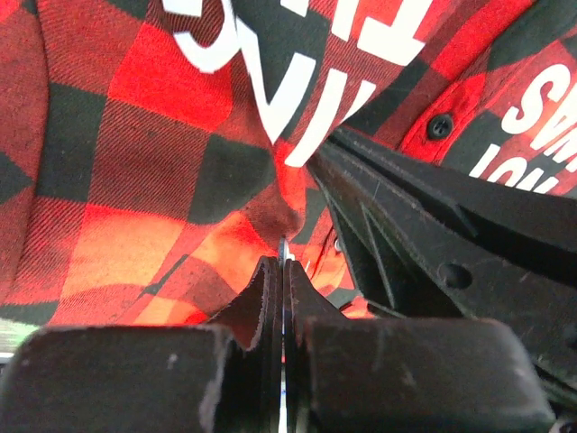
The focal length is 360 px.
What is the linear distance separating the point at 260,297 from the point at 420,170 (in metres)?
0.073

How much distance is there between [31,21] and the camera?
9.2 cm

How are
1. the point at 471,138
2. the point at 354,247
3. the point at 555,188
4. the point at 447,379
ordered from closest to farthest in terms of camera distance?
the point at 447,379, the point at 354,247, the point at 471,138, the point at 555,188

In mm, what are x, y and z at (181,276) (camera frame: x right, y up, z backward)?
(-55, -30, -180)

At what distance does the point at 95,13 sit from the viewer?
0.092 m

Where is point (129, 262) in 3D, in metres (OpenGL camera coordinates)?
(-0.065, -0.018, -0.144)

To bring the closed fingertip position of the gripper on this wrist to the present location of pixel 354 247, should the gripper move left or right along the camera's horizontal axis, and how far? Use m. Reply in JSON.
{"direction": "right", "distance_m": 0.034}

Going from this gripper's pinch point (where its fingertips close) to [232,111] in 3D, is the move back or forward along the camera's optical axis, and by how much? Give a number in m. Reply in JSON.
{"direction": "back", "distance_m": 0.021}

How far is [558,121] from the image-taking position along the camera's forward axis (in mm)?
208

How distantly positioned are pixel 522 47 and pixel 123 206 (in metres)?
0.181

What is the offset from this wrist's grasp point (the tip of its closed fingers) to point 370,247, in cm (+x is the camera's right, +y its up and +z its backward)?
(3.8, 0.6, -0.3)

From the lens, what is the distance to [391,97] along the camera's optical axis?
6.17 inches

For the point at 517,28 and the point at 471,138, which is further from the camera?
the point at 471,138

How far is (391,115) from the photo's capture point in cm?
16.4

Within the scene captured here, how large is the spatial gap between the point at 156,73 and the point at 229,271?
112mm

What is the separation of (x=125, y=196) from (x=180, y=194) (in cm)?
2.1

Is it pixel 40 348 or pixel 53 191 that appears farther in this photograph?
pixel 53 191

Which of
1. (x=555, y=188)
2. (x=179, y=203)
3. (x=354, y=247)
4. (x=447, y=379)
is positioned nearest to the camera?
(x=447, y=379)

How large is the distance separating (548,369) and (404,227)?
0.053 metres

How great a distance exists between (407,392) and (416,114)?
0.161 metres

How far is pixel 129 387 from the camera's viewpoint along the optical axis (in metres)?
0.030

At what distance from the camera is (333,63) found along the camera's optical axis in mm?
114

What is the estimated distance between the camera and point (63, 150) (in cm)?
11.3

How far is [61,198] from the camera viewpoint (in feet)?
0.377

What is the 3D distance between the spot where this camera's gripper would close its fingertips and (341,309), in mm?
154

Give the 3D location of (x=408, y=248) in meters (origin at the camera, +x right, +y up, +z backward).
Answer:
(0.039, -0.010, -0.115)

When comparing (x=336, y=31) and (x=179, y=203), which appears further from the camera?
(x=179, y=203)
